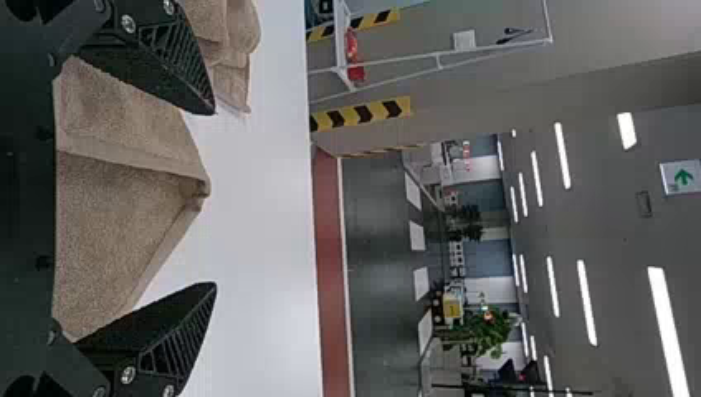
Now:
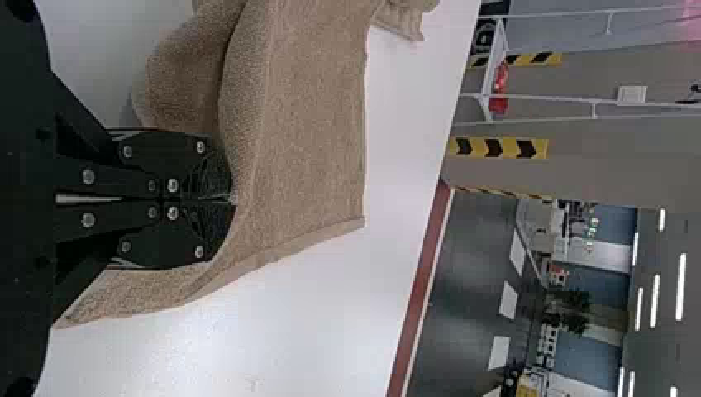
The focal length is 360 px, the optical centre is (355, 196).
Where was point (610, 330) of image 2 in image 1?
[499, 228]
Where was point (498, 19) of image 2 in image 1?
out of view
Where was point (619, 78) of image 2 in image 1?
[450, 27]
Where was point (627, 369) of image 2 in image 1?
[517, 254]
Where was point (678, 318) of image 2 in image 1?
[540, 204]
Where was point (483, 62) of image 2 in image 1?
[330, 30]
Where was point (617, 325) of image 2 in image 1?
[502, 222]
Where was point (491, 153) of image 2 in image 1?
[363, 119]
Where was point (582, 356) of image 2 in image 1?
[485, 257]
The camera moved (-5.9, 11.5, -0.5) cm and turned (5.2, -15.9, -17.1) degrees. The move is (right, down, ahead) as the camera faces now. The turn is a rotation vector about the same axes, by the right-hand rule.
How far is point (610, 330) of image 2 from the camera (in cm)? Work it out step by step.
Match in image 1: (499, 228)
Lens distortion: small
Without the rotation = (499, 228) rotated by (-5.2, 15.9, 17.1) degrees = (610, 335)
Parallax in y = 335 - 330 = 5 px, too small to triangulate
Estimated depth ≈ 1157.8 cm
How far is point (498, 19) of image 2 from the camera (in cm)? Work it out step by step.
Match in image 1: out of view, so can't triangulate
Estimated depth ≈ 214.3 cm
